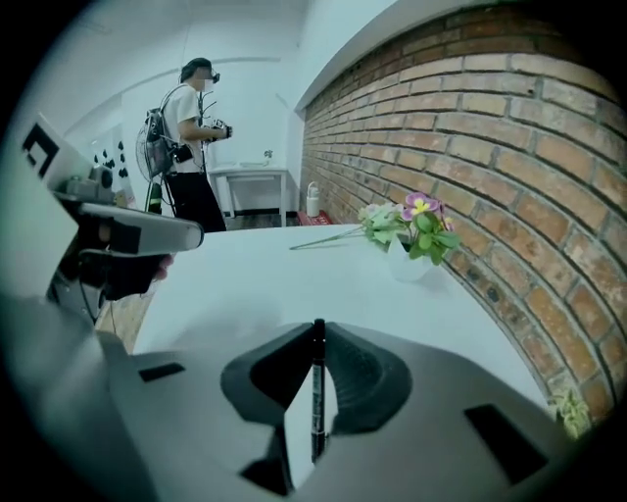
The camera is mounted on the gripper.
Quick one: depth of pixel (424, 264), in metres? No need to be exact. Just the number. 0.21
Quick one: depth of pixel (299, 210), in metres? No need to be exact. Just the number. 2.12
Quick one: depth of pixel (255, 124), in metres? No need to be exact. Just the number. 1.38
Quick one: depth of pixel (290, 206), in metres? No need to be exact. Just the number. 2.13
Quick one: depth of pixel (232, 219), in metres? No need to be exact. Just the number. 1.98
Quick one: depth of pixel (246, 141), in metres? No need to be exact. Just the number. 1.47
